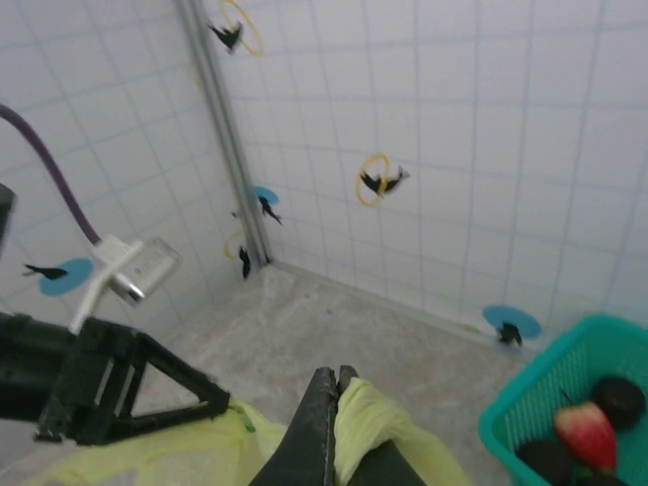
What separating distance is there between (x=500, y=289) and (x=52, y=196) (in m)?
0.709

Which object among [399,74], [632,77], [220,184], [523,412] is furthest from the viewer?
[220,184]

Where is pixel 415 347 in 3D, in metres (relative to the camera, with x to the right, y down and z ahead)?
(0.145, 0.172, 0.653)

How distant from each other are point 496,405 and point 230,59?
27.16 inches

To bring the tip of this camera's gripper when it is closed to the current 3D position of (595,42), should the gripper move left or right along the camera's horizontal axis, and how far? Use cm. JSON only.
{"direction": "right", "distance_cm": 26.7}

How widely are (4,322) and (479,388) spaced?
558mm

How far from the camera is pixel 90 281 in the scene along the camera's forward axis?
2.225 feet

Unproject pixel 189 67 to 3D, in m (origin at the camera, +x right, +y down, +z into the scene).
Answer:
(-0.256, -0.326, 0.728)

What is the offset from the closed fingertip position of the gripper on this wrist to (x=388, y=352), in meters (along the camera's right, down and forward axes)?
(0.098, 0.146, 0.558)

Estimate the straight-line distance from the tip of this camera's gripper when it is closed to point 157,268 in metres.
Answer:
0.210

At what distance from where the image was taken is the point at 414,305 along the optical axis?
75.2cm

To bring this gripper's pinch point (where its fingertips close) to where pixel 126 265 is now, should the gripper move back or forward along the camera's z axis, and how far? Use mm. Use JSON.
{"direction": "forward", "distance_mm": 163}

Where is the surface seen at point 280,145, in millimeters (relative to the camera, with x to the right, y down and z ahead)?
(-89, -187, 752)

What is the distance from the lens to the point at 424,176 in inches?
23.46

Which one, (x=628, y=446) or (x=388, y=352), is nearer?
(x=628, y=446)

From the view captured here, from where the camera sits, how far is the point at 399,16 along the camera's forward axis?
49.8cm

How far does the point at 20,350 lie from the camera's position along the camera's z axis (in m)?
0.218

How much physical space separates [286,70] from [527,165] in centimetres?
40.3

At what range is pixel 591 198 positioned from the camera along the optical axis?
467 millimetres

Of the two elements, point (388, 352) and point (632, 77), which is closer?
point (632, 77)

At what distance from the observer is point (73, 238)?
2.106ft

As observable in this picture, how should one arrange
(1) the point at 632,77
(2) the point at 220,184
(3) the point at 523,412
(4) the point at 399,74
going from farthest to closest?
(2) the point at 220,184 → (4) the point at 399,74 → (3) the point at 523,412 → (1) the point at 632,77

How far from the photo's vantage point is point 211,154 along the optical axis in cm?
81.0

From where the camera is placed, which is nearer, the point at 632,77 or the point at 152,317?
the point at 632,77

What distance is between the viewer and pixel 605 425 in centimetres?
44.9

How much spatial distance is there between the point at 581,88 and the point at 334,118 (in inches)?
13.63

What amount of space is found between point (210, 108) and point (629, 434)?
835mm
